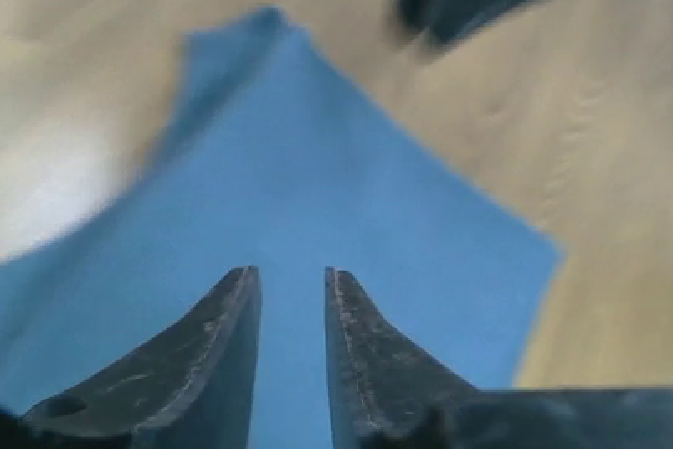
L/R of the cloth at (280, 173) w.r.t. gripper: Left.
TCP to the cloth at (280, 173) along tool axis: 5.4 in.
